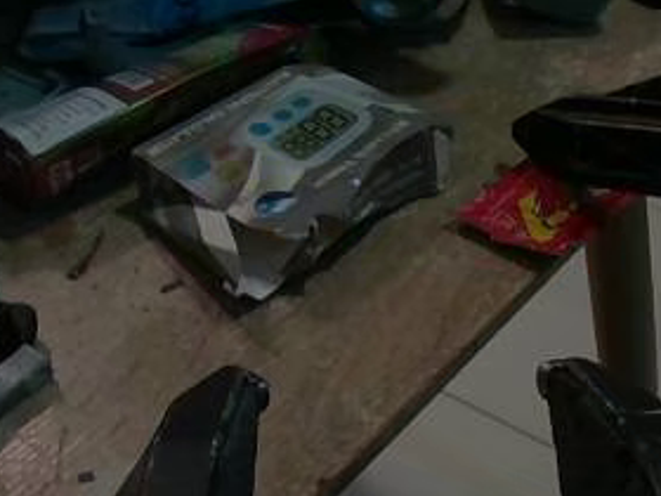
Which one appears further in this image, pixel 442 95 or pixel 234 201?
pixel 442 95

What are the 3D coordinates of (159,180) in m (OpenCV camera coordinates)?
(-0.056, -0.023, 0.324)

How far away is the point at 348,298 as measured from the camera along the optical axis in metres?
0.302

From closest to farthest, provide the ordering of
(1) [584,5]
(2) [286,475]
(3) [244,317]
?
(2) [286,475] < (3) [244,317] < (1) [584,5]

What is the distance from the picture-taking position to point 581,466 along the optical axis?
10.0cm

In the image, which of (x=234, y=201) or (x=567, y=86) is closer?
(x=234, y=201)

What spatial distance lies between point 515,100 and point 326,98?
91 millimetres

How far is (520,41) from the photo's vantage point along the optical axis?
443 mm

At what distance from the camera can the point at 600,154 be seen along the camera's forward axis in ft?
1.059

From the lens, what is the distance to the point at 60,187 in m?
0.328

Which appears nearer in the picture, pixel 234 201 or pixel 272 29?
pixel 234 201

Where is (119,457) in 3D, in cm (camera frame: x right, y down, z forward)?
(-5.4, 5.3, 25.0)

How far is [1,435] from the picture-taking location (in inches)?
10.06

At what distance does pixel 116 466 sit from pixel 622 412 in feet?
0.590

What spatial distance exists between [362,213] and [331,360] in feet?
0.201

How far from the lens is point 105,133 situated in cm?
33.0

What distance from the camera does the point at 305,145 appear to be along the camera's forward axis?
0.335 meters

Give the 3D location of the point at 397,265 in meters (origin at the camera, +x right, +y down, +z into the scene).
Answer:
(0.022, 0.005, 0.315)

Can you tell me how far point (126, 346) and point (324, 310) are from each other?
0.060 meters

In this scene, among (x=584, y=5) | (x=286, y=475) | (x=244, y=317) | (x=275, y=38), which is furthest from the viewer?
(x=584, y=5)

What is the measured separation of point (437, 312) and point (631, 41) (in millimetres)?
214

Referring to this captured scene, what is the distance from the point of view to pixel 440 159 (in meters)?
0.349

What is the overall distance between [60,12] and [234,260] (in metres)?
0.159
